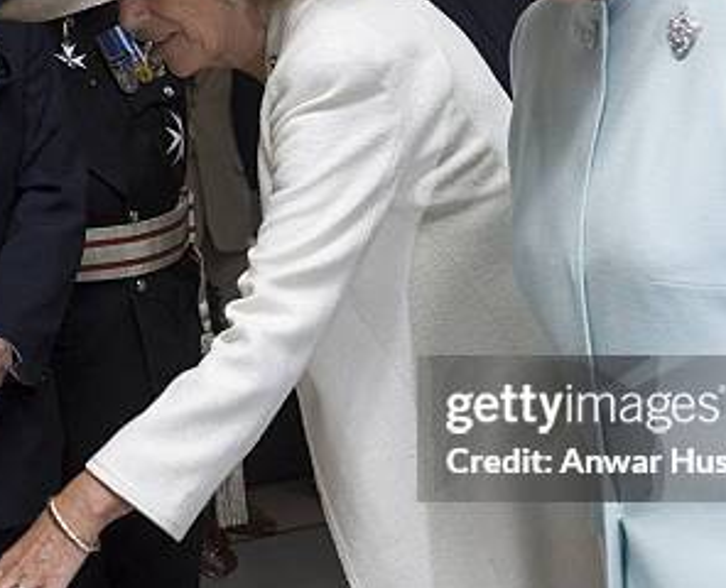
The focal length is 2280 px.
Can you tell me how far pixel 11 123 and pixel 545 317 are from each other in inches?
38.7

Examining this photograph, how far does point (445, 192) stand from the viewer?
2.37 m

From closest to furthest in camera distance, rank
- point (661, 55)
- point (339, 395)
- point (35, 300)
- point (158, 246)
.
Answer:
point (661, 55), point (339, 395), point (35, 300), point (158, 246)

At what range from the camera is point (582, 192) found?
6.81 ft

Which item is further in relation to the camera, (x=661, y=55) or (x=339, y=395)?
(x=339, y=395)

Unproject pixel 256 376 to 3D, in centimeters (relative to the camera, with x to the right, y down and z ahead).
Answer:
(-10, 8, 217)

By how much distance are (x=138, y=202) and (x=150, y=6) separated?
3.48ft

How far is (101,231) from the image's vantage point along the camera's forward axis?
340cm

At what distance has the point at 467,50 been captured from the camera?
2395 mm

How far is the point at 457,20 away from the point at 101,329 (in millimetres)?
788

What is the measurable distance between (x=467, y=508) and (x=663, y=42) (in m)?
0.63

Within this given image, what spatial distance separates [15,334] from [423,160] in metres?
0.71

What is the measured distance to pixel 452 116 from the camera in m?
2.34

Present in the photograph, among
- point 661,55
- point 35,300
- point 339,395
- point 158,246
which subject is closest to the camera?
point 661,55

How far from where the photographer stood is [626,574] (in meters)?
2.13

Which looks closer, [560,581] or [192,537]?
[560,581]

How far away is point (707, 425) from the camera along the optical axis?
2.03 meters

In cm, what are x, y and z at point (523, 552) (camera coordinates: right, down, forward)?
(17, 28, 245)

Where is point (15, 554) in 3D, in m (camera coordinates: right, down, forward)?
(-0.31, 0.23, 2.04)

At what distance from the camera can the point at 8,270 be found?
9.31 ft

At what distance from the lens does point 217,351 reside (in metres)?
2.19

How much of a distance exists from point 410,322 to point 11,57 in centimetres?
80
